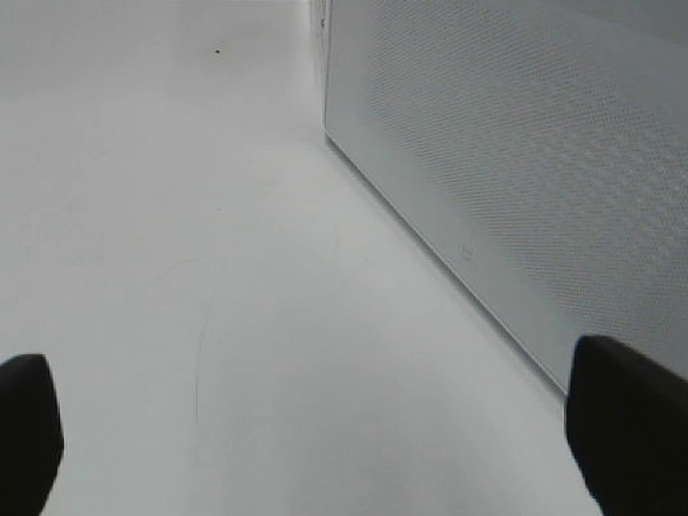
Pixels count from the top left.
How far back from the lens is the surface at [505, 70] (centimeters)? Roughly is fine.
34 cm.
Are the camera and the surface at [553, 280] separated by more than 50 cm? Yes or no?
No.
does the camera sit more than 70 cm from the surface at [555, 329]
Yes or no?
No.
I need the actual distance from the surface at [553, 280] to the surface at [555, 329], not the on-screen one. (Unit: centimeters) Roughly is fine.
3 cm.
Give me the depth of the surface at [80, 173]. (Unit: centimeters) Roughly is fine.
50 cm.
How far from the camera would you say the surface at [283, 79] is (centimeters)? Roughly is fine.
60 cm.
